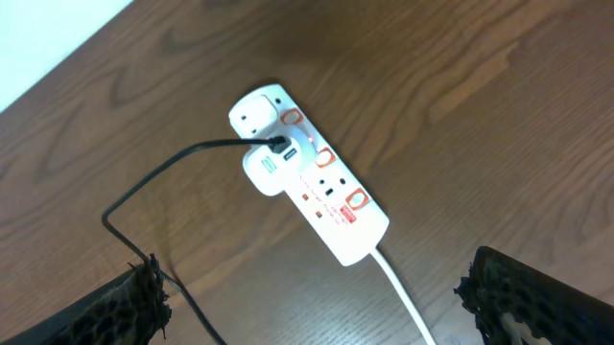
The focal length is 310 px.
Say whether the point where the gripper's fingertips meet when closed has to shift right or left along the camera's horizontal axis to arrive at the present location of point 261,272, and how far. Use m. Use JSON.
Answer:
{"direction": "left", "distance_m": 0.047}

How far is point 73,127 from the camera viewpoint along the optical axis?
1.294 feet

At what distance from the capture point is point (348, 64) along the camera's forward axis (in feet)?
1.158

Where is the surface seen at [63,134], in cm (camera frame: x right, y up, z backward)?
(-30.8, 4.7, -39.6)

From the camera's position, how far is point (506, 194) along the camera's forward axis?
319 millimetres

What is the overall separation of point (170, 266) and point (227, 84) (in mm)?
225

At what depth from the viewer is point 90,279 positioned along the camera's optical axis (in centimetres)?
37.4

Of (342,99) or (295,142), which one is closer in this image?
(295,142)

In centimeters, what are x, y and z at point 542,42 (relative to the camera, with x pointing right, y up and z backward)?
(25.3, 13.6, -32.6)

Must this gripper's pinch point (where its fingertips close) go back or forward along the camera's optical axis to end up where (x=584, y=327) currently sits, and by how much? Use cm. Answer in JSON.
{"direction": "back", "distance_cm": 4.0}

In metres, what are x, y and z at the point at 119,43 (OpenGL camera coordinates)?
(-0.236, 0.163, -0.395)

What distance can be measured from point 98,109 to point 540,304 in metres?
0.463

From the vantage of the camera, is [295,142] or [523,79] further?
[523,79]

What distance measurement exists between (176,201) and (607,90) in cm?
47.8

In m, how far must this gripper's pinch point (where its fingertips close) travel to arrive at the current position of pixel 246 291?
0.279

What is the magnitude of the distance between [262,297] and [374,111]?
0.241 m

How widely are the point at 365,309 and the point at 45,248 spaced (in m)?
0.396

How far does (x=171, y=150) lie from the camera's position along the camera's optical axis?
0.373m

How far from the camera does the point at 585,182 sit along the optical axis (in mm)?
309

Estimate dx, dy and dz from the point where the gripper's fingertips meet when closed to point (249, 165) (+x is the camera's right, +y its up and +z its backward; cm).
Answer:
(-5.2, 4.0, -20.4)

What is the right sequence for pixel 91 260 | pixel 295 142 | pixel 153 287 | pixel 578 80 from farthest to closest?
pixel 91 260, pixel 578 80, pixel 295 142, pixel 153 287

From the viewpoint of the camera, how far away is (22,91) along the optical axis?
409 mm

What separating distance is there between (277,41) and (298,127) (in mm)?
131

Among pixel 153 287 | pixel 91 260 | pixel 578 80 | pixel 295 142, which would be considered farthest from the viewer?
pixel 91 260

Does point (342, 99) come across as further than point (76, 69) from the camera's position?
No

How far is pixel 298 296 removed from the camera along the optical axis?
33.9cm

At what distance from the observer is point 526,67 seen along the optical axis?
32.7 cm
